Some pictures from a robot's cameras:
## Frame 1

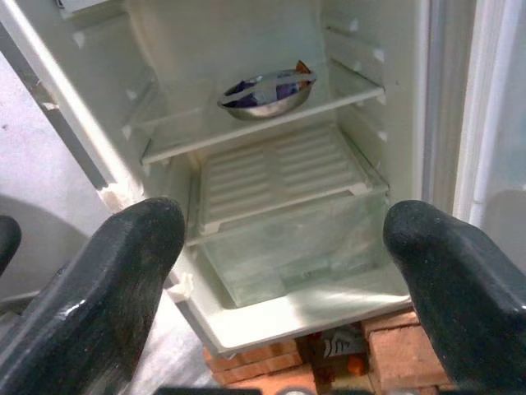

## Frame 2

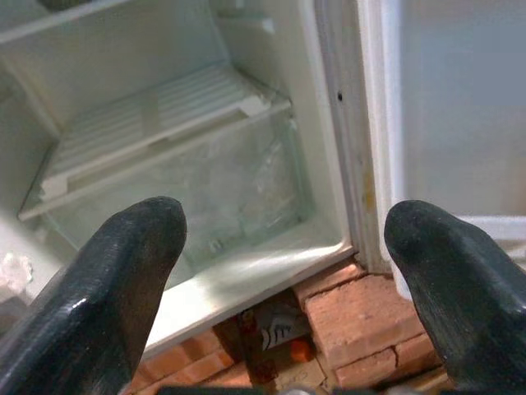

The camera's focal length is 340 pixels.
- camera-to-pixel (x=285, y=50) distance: 15.9 in
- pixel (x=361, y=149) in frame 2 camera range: 14.1 in
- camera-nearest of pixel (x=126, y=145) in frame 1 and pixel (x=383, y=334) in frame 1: pixel (x=126, y=145) in frame 1
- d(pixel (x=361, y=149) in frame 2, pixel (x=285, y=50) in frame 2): 6.1 in
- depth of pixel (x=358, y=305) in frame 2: 19.8 in
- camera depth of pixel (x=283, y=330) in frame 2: 28.0 in
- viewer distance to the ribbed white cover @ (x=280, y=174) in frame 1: 26.3 in
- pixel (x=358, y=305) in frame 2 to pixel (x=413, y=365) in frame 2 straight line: 5.9 in
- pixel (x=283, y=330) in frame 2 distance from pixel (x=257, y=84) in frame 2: 19.9 in
